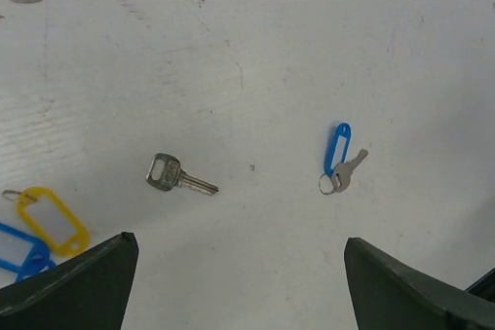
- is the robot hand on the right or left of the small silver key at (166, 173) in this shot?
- Right
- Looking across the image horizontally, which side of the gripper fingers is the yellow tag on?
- Left
